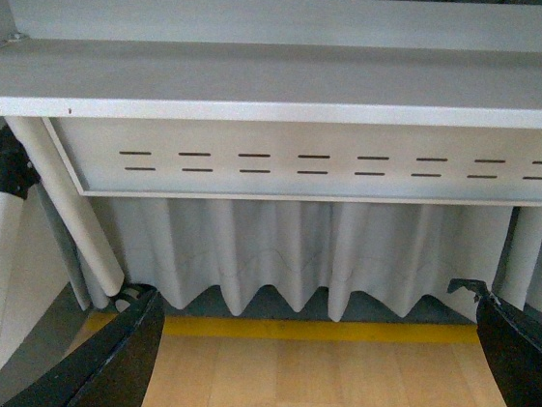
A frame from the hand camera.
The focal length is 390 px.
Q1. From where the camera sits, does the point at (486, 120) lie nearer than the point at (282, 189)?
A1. Yes.

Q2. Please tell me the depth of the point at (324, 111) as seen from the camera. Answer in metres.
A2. Depth: 0.379 m.

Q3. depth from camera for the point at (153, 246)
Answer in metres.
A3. Looks like 0.740 m.

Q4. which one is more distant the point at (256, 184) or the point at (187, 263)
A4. The point at (187, 263) lies farther out.

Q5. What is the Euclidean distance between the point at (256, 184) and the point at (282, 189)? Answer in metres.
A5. Around 0.042 m, point to point.

